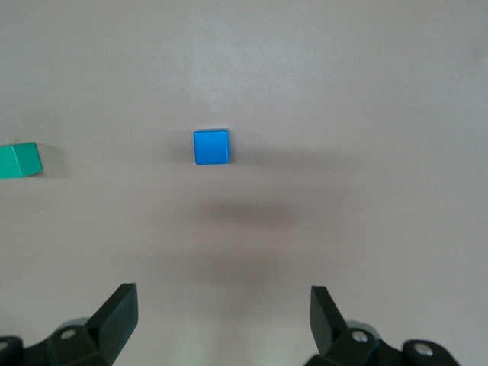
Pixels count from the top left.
**Question:** Turn the picture a full 360 degrees. Is the green block seen at x=19, y=158 now to the right or left of the blue block seen at x=210, y=142?
**Answer:** Left.

**Question:** Which edge should a side-to-side scan start from, right or left, if the green block seen at x=19, y=158 is meant to come after the blue block seen at x=210, y=142?
**Answer:** Right.

